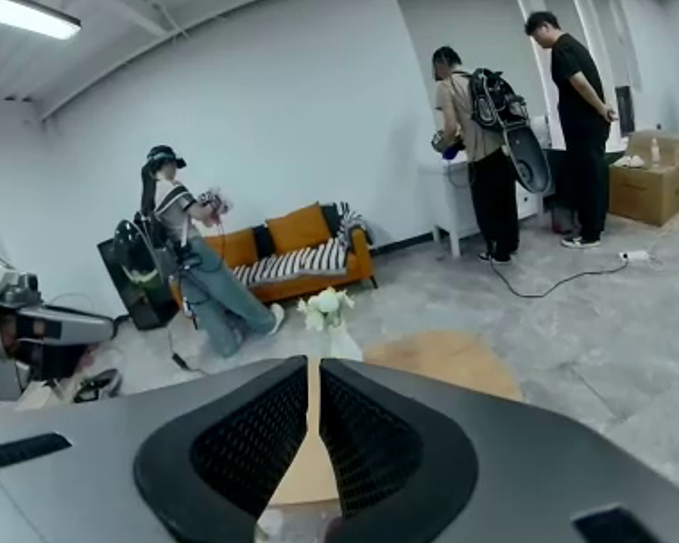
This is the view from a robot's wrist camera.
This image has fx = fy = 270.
Operator: Which of the two, point (224, 72) or point (536, 156), is further from the camera? Reply in plain English.
Robot: The more distant is point (224, 72).
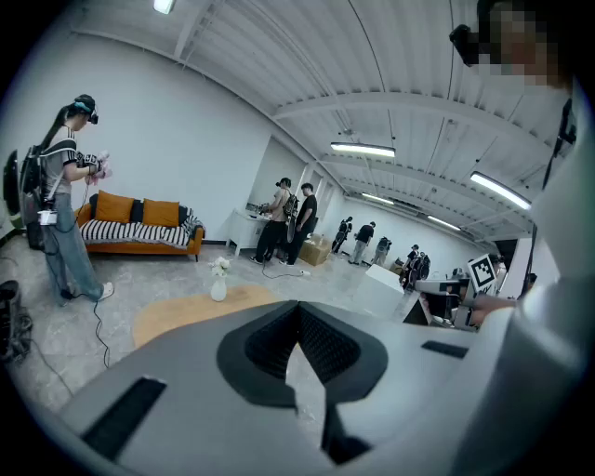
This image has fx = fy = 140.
Operator: Which of the two, point (413, 138) or point (403, 169), is further from the camera? Reply in plain English.
Robot: The more distant is point (403, 169).
